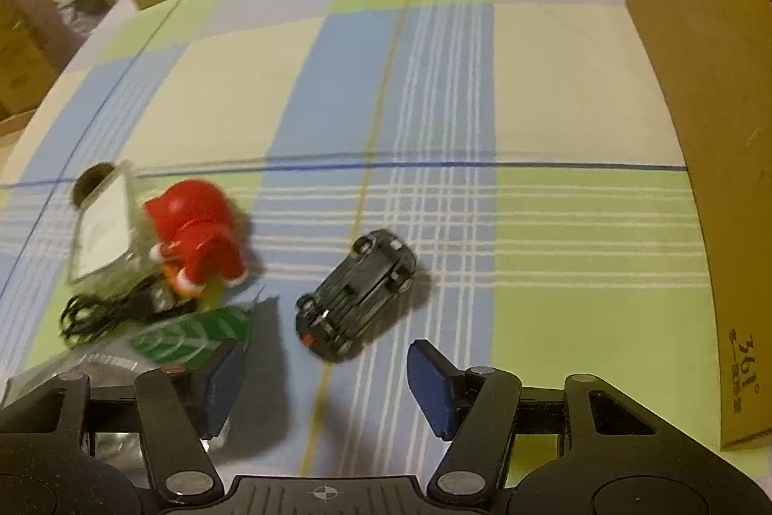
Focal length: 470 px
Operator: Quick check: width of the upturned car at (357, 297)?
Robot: 3.0 centimeters
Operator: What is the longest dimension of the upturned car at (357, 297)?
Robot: 6.7 centimeters
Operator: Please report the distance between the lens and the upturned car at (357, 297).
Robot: 20.8 centimeters
